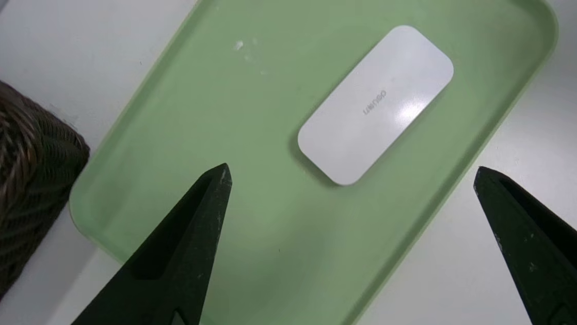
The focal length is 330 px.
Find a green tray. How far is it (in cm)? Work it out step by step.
Location: (319, 236)
Opposite edges: (181, 28), (436, 211)
Apparent size = √((436 - 181)² + (211 - 28)²) = 314 px
Physical size ≈ 27.1 cm
Distance from the camera = focal length × physical size / apparent size = 330 × 27.1 / 314 = 28.5 cm
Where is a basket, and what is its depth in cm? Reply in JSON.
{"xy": [43, 149], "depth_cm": 21.4}
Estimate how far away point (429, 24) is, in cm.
27.9
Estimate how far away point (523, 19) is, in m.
0.273
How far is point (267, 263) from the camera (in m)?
0.287
